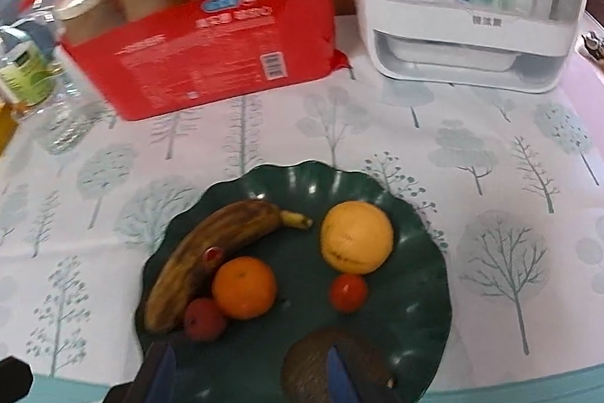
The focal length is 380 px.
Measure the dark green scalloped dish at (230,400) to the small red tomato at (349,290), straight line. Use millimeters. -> About 119 millimetres apart.
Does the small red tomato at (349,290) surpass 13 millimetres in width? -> yes
